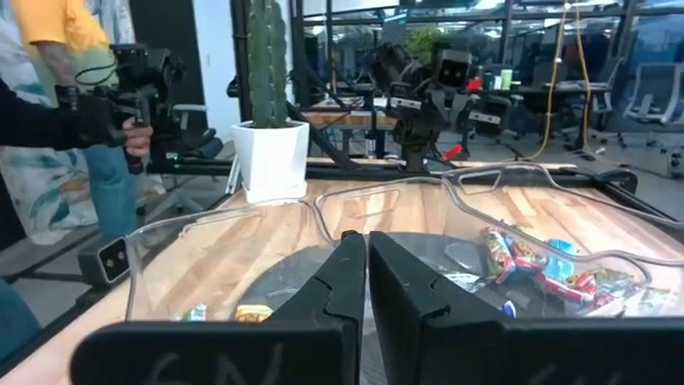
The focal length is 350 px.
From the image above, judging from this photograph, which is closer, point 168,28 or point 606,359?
point 606,359

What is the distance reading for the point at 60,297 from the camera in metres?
1.765

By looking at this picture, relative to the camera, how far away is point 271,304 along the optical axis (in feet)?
1.227

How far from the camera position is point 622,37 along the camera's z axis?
14.095ft

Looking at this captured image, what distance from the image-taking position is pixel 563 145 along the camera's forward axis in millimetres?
4777

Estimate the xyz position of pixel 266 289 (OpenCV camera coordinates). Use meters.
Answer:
(-0.085, 0.113, 0.401)

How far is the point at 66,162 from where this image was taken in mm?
2420

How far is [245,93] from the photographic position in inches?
28.78

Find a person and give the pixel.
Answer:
[48,118]

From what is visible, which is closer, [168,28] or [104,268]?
[104,268]

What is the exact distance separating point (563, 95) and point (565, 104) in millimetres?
139

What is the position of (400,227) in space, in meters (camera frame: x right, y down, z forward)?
(0.095, 0.058, 0.552)

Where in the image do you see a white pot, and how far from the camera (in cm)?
[267, 150], 61.2 cm

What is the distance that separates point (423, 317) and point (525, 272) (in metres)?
0.384

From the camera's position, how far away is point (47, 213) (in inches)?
92.75

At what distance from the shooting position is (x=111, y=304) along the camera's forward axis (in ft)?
1.242

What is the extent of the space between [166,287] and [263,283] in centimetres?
11.4

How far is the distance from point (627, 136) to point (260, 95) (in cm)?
561.6

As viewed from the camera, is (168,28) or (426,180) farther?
(168,28)
